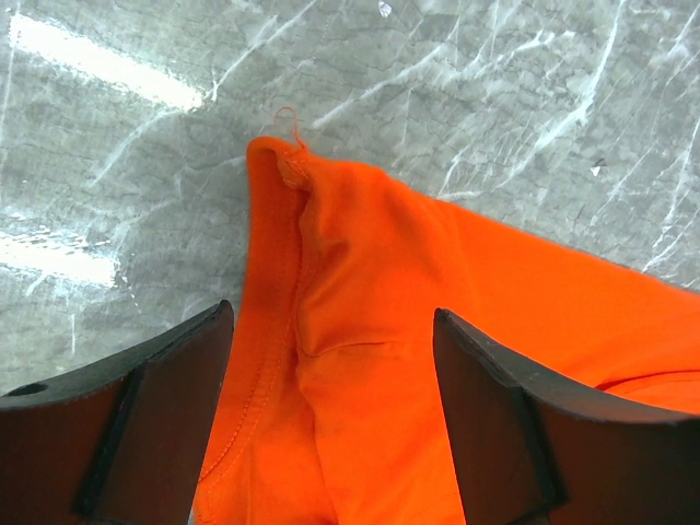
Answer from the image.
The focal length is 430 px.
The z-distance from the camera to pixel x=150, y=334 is 0.21 meters.
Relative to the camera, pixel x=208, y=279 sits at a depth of 0.21 meters.
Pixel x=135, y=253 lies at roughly 0.20 meters from the camera.
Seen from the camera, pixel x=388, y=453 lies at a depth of 0.27 meters.
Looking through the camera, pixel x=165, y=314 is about 0.21 meters away.
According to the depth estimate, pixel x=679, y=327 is 0.34 meters from the camera.
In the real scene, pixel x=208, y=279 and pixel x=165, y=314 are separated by 0.03 meters, point to point.
